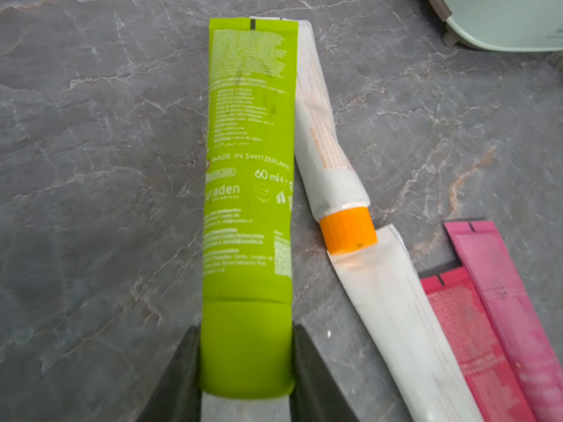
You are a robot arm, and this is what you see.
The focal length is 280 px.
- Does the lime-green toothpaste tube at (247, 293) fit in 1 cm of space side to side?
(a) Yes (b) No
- b
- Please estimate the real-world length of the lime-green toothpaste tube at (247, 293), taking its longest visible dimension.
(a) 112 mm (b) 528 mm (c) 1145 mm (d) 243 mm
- a
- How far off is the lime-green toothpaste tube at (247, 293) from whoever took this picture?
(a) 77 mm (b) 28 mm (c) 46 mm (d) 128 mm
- a
